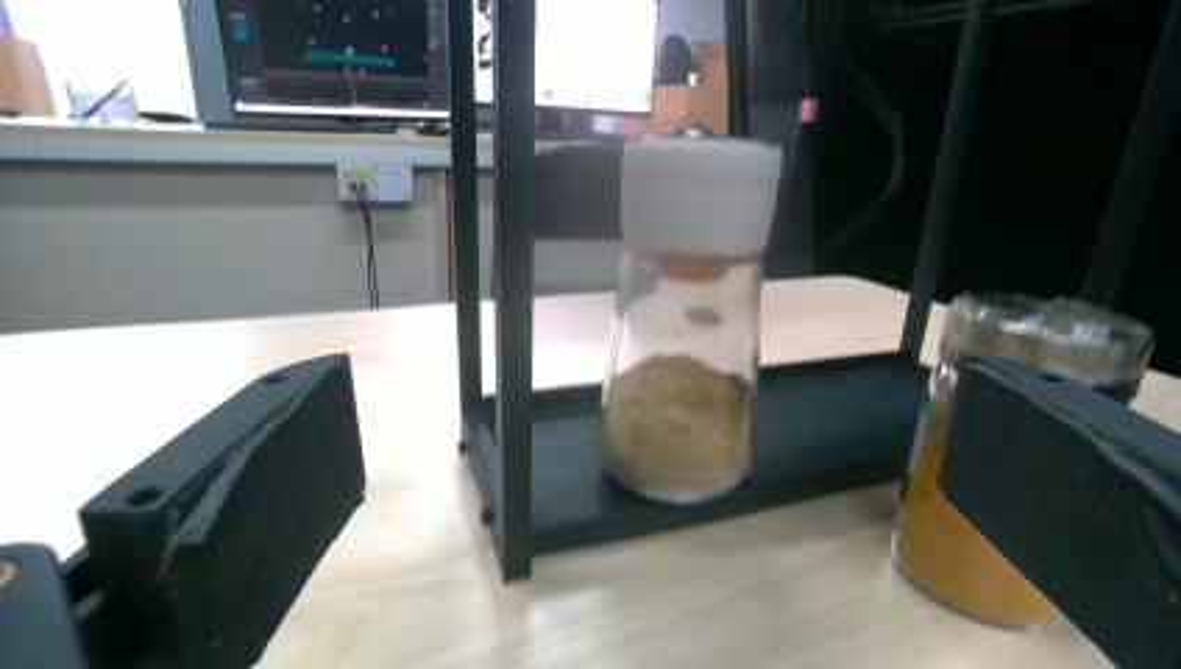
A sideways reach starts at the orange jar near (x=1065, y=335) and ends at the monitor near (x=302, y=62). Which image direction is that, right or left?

left

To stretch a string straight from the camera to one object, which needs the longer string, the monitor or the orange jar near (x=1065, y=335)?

the monitor

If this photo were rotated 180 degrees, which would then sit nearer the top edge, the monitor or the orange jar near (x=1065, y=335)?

the orange jar

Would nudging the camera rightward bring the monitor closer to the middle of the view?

no

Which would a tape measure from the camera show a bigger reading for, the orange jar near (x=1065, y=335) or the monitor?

the monitor

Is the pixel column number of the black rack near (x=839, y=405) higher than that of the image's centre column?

yes

